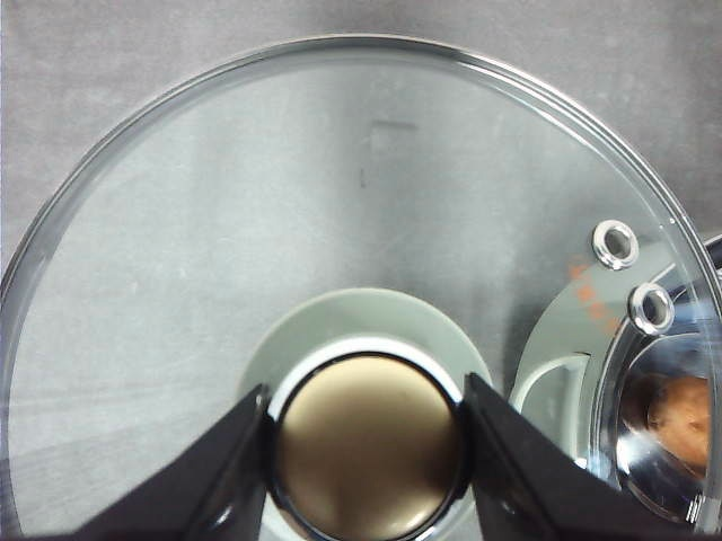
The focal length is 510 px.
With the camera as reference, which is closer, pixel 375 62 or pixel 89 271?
pixel 375 62

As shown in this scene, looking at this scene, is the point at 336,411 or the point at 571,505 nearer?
the point at 571,505

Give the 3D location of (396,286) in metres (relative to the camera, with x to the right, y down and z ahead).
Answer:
(0.017, 0.014, 0.419)

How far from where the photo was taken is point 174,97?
0.162 metres

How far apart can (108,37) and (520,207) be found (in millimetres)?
361

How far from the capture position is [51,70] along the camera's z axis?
410mm

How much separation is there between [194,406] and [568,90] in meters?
0.395

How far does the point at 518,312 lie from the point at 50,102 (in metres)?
0.410

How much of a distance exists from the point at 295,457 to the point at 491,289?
0.338m

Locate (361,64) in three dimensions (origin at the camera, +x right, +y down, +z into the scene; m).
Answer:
(-0.005, -0.070, 0.174)

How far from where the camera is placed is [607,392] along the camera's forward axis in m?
0.290

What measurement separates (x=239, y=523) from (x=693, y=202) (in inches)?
17.15

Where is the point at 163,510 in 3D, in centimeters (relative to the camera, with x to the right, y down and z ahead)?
(-3.1, 3.6, 7.6)

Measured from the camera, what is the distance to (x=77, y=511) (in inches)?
14.22

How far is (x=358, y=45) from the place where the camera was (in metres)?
0.172

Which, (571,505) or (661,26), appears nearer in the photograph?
(571,505)

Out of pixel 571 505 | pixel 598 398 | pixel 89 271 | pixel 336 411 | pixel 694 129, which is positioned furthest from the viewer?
pixel 694 129

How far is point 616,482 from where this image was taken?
0.299 metres

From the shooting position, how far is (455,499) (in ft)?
0.343

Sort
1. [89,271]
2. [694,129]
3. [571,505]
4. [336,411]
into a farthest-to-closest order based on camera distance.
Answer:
[694,129]
[89,271]
[336,411]
[571,505]

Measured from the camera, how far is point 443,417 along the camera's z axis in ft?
0.353

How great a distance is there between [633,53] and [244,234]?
0.356 metres

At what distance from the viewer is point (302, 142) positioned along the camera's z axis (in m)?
0.412
